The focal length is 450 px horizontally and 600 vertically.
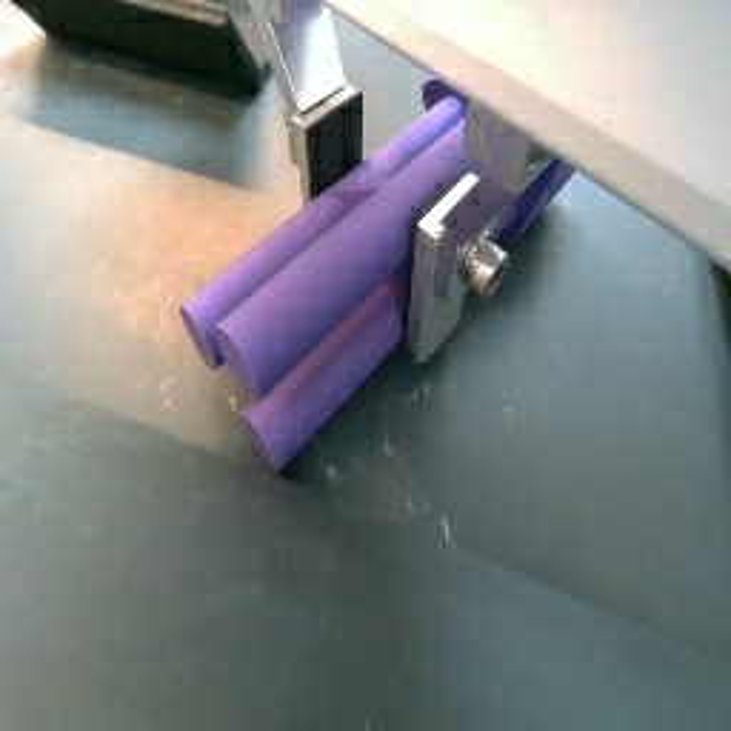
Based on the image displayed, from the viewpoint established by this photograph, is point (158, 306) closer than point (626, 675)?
No

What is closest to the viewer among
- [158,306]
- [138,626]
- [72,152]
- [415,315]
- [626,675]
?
[138,626]

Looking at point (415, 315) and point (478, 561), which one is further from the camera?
point (415, 315)

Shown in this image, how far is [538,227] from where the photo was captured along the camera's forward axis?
18.1cm

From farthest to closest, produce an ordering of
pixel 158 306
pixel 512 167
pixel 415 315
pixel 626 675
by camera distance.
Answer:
1. pixel 158 306
2. pixel 415 315
3. pixel 512 167
4. pixel 626 675

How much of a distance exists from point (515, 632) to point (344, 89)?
0.390ft

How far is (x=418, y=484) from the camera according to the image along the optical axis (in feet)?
0.42

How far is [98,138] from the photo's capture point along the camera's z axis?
0.19 metres

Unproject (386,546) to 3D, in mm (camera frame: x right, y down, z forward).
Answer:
(7, 31, 101)

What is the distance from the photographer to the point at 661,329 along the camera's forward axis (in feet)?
0.52

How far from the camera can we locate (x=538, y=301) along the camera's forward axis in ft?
0.53

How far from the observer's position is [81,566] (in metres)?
0.07

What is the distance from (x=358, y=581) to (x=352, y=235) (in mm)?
61

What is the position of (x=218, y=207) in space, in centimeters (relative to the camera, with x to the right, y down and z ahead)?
(-5.5, -4.7, 17.6)

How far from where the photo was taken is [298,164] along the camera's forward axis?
0.461 ft

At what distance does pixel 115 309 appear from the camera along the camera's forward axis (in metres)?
0.15

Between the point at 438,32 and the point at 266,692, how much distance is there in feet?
0.27

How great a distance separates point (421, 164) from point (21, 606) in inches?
4.45

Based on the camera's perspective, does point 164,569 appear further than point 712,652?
No

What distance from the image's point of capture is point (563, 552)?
4.75 inches

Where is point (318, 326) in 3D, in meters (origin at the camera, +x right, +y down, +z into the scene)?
(-0.009, -0.007, 0.106)

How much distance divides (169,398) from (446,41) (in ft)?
0.35
